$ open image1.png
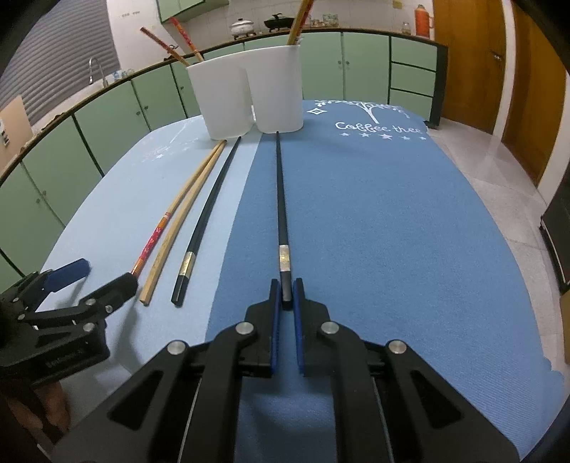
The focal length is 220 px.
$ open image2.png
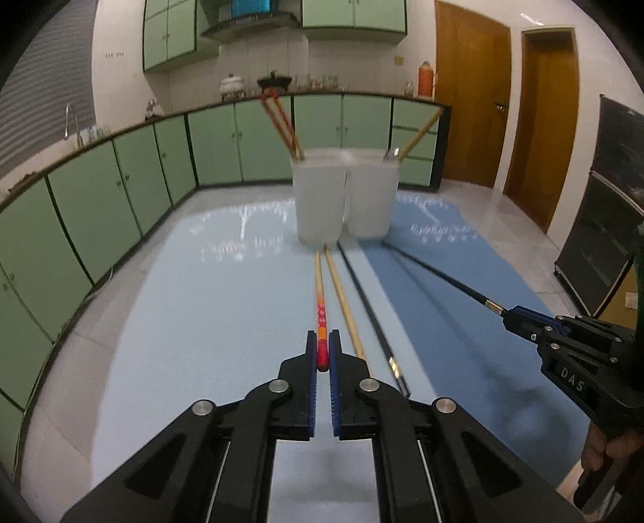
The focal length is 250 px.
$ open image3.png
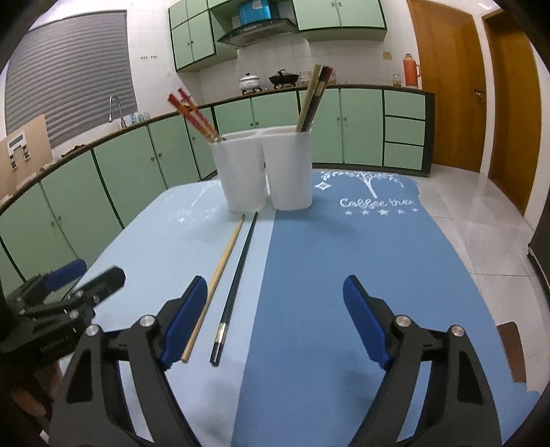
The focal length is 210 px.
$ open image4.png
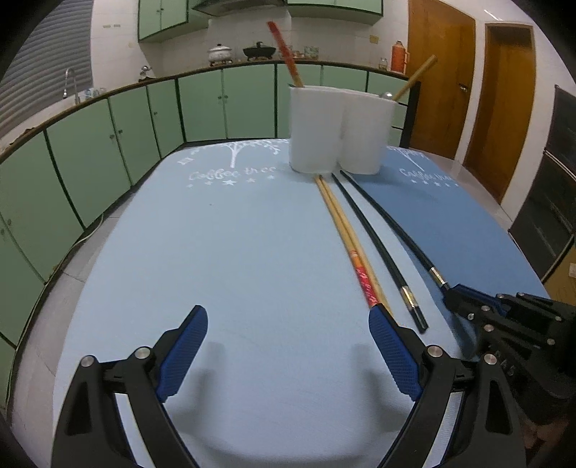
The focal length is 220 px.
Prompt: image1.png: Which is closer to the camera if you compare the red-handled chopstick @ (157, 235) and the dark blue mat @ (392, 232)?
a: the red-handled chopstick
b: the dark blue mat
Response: b

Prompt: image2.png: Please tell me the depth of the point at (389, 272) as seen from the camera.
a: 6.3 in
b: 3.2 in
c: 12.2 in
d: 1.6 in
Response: c

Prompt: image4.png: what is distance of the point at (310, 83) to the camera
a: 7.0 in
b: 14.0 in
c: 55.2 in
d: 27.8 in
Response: c

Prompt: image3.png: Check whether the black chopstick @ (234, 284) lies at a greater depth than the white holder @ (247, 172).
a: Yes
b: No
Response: b

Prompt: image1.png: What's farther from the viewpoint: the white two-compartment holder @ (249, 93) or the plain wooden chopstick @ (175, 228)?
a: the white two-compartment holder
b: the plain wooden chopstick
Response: a

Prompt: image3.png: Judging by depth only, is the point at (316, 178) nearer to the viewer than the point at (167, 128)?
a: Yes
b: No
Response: a

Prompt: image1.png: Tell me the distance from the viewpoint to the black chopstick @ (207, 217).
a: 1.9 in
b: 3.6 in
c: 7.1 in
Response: c

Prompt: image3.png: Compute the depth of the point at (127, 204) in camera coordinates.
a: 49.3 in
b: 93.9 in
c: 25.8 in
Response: a

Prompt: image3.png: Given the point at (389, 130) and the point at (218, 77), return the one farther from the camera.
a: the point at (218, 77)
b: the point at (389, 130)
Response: a

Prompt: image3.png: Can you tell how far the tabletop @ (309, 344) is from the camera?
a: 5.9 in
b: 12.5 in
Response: a

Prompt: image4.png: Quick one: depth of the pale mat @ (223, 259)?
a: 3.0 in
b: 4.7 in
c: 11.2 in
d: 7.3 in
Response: d

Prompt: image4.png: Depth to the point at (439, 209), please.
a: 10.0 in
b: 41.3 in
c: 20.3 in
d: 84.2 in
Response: a

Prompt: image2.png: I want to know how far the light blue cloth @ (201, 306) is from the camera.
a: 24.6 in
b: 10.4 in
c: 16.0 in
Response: b

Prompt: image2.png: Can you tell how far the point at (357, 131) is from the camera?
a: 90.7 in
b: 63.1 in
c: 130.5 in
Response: b

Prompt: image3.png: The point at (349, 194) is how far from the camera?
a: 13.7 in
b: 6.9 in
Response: a

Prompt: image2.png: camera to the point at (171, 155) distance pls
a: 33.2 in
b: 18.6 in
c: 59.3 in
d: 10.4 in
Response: c

